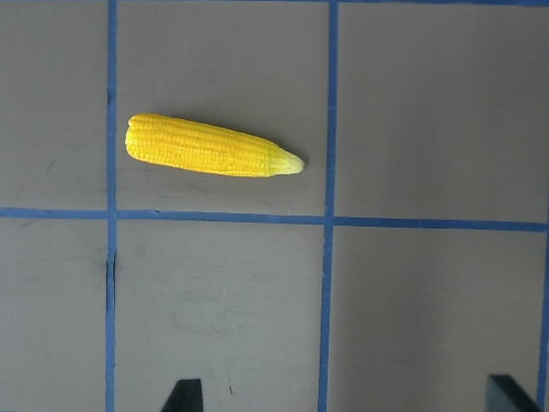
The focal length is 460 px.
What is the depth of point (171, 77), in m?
0.503
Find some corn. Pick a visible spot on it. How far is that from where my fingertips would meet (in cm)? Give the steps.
Where the fingertips would meet: pixel (340, 388), depth ≈ 16.0 cm
Corn: pixel (157, 139), depth ≈ 45.9 cm
Ahead = object depth - fingertip depth = 45.9 - 16.0 = 29.9 cm
Right of the fingertips ≈ -15.9 cm
Down from the fingertips ≈ -13.8 cm
Total distance = √(ahead² + right² + down²) = √(29.9² + (-15.9)² + (-13.8)²) = 36.6 cm
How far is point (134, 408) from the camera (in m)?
0.524
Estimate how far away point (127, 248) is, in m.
0.514
